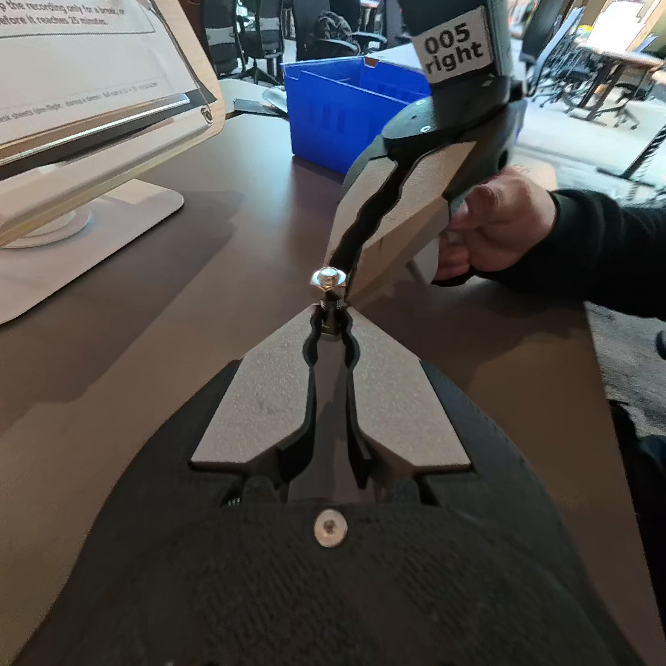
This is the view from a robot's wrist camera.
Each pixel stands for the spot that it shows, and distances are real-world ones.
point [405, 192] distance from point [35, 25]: 23 centimetres.
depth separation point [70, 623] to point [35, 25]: 12 centimetres.
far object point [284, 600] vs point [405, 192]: Point [405, 192].
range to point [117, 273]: 24 centimetres.
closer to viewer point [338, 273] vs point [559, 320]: Point [338, 273].
